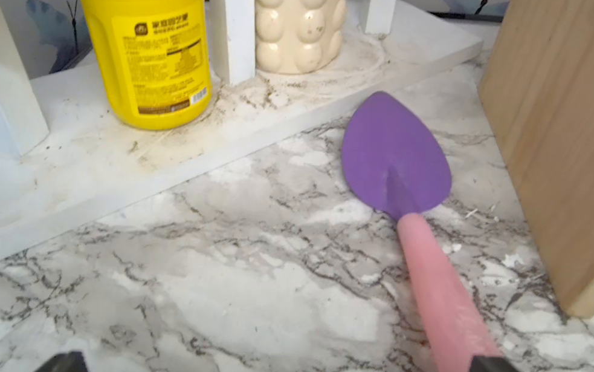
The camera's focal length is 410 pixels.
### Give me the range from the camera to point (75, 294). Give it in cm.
20.5 centimeters

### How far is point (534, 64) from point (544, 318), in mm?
146 millimeters

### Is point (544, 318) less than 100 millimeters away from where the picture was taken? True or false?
False

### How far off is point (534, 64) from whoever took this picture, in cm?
26.5 centimeters

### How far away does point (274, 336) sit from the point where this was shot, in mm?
199 millimeters

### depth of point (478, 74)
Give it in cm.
37.6 centimeters

